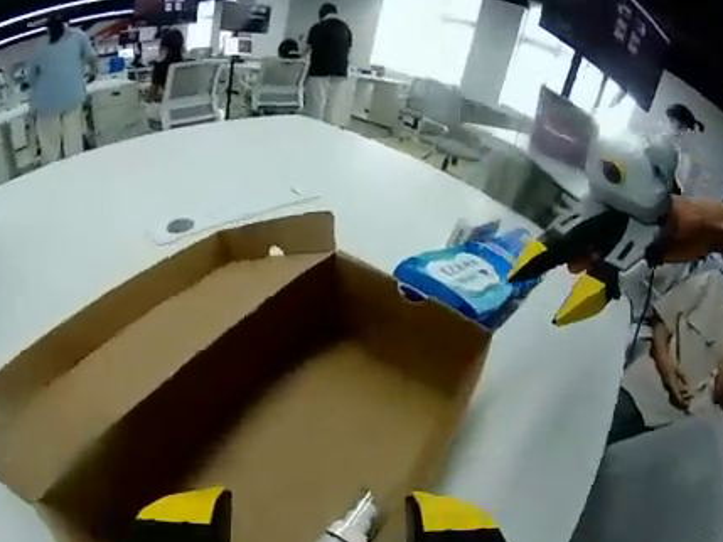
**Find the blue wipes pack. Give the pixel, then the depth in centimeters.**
459,273, 42 cm

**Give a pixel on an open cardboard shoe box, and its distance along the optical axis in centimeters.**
270,398, 27 cm

